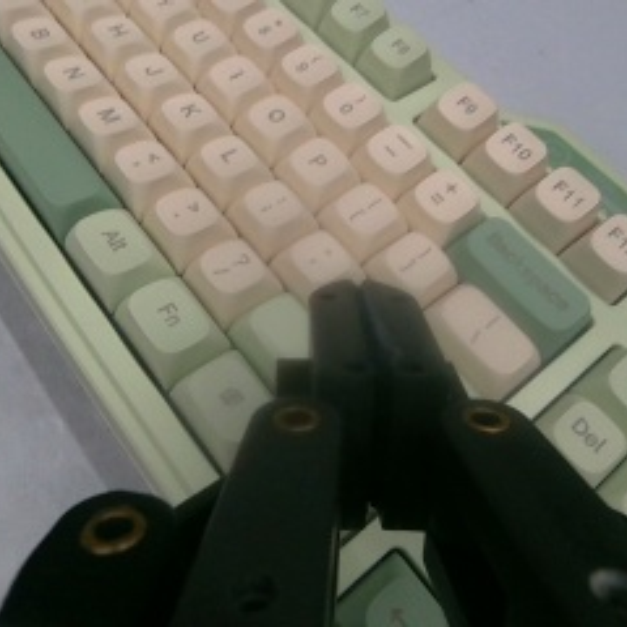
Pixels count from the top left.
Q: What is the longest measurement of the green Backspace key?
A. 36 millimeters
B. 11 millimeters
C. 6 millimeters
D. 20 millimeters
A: A
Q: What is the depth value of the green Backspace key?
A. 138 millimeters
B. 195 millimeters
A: A
